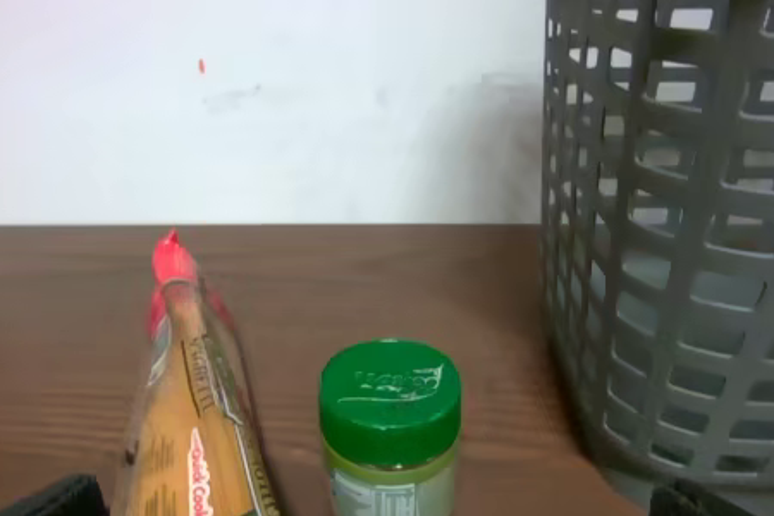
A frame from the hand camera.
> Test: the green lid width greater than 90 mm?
no
